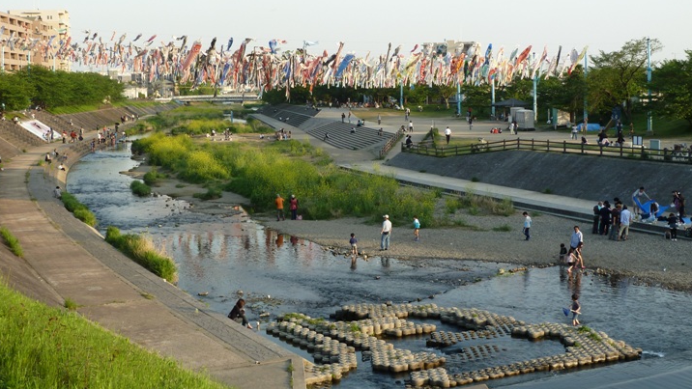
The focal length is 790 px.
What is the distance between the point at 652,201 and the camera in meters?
31.6

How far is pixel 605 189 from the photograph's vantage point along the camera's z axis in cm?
3622

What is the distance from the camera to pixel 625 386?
1527 centimetres

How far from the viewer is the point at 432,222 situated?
33.2 m

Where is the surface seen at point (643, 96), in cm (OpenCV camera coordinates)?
(2063, -684, 5524)

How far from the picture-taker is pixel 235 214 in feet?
129

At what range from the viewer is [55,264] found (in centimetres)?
2350

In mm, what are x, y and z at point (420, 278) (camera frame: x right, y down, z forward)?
(2340, 2628, 24790)

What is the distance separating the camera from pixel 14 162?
5742 centimetres

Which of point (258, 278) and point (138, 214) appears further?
point (138, 214)

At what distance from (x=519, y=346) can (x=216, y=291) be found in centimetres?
958

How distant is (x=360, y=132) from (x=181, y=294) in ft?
180

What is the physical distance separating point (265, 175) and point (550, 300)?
23.7 metres

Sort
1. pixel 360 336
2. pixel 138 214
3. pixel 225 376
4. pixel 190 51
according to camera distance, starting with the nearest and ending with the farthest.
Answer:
pixel 225 376, pixel 360 336, pixel 138 214, pixel 190 51

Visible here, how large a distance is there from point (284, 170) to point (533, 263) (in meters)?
19.7

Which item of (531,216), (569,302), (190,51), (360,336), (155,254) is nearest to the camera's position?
(360,336)

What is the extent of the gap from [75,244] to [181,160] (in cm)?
3346

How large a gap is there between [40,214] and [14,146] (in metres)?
36.6

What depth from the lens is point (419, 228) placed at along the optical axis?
32.5 metres

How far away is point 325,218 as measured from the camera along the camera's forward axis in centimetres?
3621

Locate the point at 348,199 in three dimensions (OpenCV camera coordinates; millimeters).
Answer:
(112, 228, 37321)

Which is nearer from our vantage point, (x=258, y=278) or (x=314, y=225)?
(x=258, y=278)

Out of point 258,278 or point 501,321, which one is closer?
point 501,321
